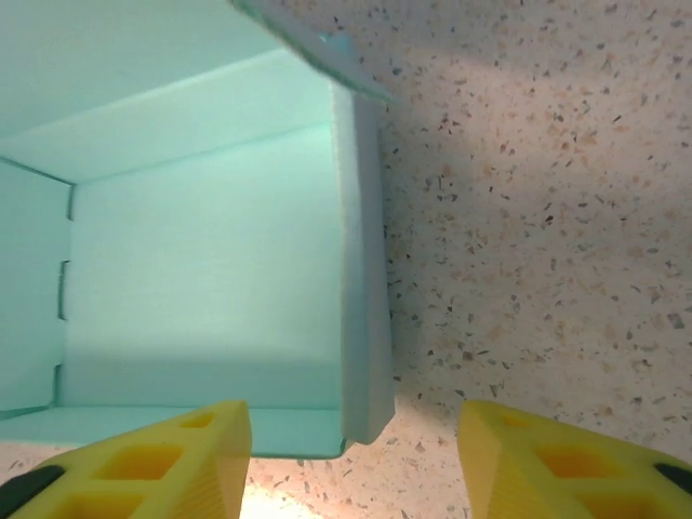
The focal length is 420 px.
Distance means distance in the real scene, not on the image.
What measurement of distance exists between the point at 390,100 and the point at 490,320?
79mm

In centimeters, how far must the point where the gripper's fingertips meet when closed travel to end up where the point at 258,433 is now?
5.0

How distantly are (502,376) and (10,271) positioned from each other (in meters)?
0.19

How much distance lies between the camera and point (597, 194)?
0.13 meters

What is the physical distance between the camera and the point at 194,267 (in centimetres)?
16.8

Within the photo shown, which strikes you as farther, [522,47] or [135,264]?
[135,264]

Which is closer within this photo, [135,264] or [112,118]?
[112,118]

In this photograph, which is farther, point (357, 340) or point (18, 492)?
point (357, 340)

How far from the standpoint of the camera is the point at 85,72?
4.86 inches

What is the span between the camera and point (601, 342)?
124mm

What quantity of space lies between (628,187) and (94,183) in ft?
0.69

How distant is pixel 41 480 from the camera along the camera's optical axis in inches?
2.41

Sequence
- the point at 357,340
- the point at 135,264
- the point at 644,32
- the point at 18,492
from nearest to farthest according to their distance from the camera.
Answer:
the point at 18,492, the point at 357,340, the point at 644,32, the point at 135,264

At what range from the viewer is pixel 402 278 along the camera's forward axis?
0.14 metres

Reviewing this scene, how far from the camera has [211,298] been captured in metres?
0.16

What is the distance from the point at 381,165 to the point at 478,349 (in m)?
0.07

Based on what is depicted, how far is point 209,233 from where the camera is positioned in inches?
6.60

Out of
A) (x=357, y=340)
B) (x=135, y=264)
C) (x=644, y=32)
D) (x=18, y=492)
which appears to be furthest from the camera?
(x=135, y=264)

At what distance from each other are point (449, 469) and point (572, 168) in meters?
0.10

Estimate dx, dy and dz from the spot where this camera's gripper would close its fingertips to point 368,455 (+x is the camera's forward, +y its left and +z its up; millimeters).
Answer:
(46, -5, -28)

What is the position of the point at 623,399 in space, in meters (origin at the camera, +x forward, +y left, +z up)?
(0.120, -0.079, -0.039)

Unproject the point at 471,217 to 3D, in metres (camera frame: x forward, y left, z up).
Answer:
(0.141, -0.041, 0.015)

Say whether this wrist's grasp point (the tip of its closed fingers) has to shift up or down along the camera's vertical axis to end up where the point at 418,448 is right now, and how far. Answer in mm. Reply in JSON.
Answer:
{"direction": "down", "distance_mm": 24}

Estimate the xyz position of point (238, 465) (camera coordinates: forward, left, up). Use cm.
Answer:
(8.6, 2.2, -4.1)

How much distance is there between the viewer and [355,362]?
10.2 cm

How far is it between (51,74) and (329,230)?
0.10m

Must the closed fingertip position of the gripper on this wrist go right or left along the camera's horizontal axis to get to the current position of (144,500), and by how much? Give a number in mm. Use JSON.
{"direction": "left", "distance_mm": 29}
